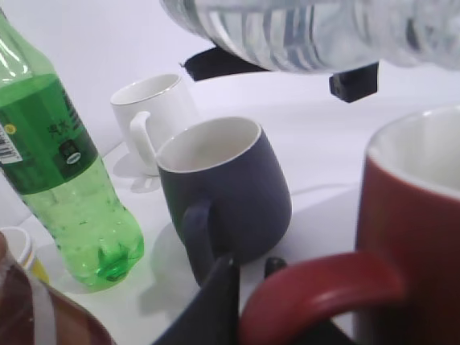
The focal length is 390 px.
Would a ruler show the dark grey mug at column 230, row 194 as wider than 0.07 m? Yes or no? yes
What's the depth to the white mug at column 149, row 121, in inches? It's 15.9 in away.
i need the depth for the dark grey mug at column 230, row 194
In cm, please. 25.0 cm or so.
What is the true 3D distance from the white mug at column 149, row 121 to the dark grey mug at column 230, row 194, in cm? It's about 19.0 cm.
